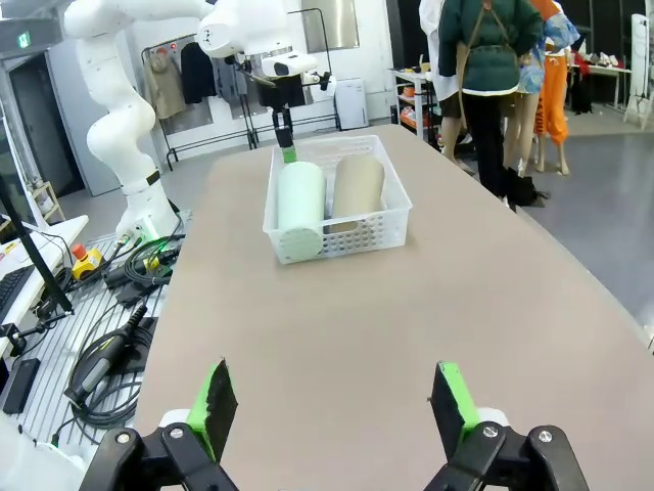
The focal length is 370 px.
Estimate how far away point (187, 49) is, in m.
3.34
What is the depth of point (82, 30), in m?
0.60
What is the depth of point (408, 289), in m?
0.47
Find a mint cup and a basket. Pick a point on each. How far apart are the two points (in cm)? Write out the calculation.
Mint cup: at (300, 209), depth ≈ 52.9 cm
Basket: at (383, 224), depth ≈ 52.0 cm
Offset in the image plane ≈ 12.0 cm
Depth offset = 52.9 - 52.0 = 0.9 cm
Straight-line distance = √(offset in the image plane² + depth offset²) = √(12.0² + 0.9²) = 12.0 cm
